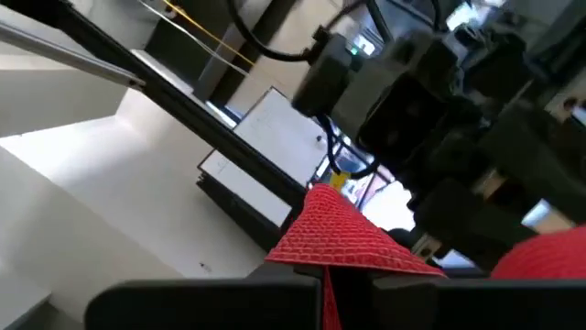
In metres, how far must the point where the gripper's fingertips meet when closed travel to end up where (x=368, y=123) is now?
0.071

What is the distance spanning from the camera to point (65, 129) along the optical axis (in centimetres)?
293.9

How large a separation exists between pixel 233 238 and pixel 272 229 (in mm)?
619

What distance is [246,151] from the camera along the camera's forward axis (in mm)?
522

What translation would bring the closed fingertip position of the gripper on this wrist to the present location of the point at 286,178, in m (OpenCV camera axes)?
(-0.032, 0.003, 0.416)

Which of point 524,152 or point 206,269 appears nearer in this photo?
point 524,152

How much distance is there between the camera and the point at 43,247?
2.688 meters

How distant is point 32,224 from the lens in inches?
103.53

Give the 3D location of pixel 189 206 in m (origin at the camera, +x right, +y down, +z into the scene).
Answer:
(-1.151, 0.429, 3.113)

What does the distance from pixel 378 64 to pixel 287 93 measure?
10.614ft

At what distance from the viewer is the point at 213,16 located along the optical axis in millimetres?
3115

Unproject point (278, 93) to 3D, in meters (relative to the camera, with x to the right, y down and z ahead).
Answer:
(-0.207, -0.775, 3.181)

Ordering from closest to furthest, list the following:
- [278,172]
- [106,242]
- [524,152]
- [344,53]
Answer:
[524,152] → [344,53] → [278,172] → [106,242]

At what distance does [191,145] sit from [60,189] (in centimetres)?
127.1

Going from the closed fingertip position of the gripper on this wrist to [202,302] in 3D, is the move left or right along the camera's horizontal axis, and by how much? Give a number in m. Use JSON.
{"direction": "left", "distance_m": 0.022}

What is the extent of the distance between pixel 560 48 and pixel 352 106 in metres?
0.102

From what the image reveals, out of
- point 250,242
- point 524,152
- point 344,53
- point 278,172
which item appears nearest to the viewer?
point 524,152

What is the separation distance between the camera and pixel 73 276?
107.71 inches

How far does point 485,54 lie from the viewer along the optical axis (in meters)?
0.176

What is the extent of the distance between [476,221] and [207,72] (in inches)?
140.41

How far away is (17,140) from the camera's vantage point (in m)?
2.579

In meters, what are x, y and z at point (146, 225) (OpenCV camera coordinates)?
(-1.401, 0.547, 2.723)

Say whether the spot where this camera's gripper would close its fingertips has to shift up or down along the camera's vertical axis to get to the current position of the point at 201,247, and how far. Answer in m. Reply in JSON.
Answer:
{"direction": "down", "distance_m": 0.764}

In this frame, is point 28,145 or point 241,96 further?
point 241,96

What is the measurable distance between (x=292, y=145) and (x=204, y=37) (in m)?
1.550

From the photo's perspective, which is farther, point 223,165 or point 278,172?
point 223,165

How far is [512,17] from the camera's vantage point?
93.7 cm
